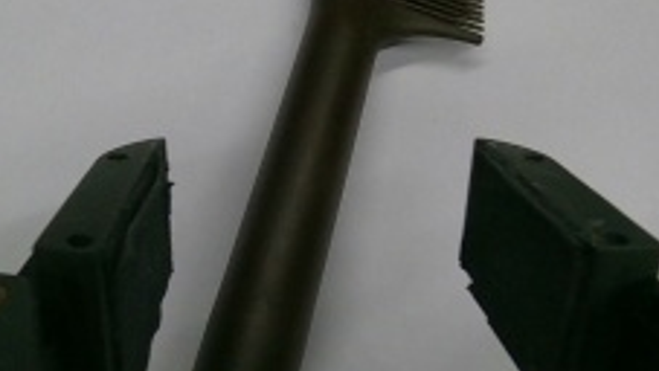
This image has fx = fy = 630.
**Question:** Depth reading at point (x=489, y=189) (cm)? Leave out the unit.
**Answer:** 10.1

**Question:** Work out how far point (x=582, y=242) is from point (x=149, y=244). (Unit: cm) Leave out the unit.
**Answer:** 5.7

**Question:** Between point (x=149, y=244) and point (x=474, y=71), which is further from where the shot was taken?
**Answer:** point (x=474, y=71)

